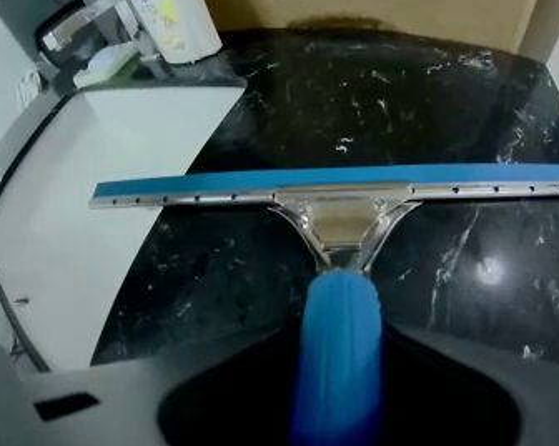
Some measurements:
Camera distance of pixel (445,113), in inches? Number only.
5.7
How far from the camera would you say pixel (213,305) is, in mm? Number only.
135
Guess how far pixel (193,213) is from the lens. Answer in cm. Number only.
16.7
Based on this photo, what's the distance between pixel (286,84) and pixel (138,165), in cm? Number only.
15.1
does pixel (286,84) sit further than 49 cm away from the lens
nope
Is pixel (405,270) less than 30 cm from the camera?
yep
